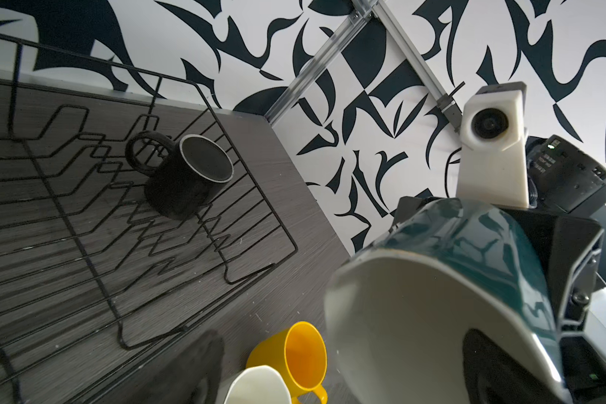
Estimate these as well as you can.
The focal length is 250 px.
* **the yellow mug @ (292, 351) in-plane end effector correction:** Left 0.072 m; down 0.286 m
* **fingertip approach offset of the black mug @ (194, 171):** 0.250 m
* **gripper lateral delta to the dish rack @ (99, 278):** Left 0.273 m
* **the black mug @ (194, 171) left-right relation to gripper:** Left
* **remaining TCP advance to the dish rack:** 0.155 m
* **the yellow mug @ (292, 351) forward separation from fingertips along the tool axis:** 0.192 m
